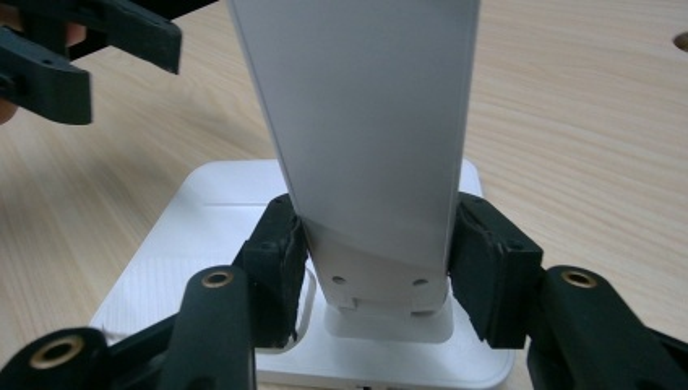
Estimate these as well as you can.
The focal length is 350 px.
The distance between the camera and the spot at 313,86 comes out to 6.0 cm.
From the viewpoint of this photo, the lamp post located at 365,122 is 6.4 cm away.
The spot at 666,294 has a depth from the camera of 14.1 cm.
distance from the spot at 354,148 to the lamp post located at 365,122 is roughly 0.6 cm
